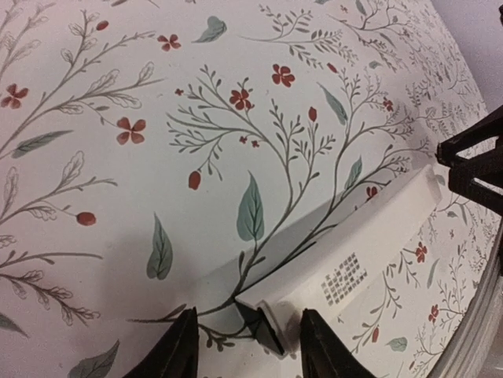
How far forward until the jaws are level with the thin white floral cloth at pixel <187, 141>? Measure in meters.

0.05

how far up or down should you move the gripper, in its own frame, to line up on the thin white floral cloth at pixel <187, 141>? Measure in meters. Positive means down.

-0.05

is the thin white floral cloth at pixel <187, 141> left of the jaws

Yes

